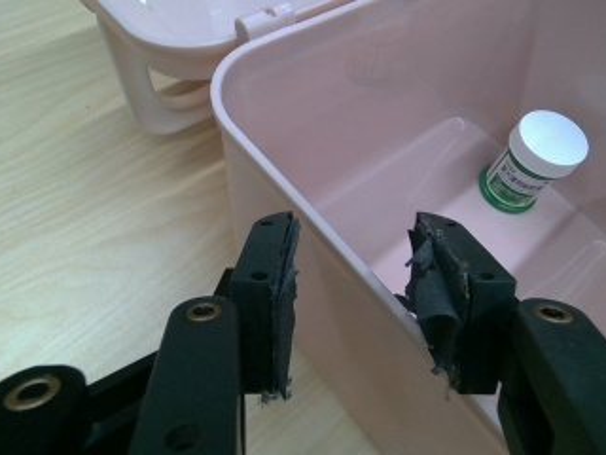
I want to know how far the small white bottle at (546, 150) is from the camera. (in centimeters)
22.5cm
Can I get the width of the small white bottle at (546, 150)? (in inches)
1.2in
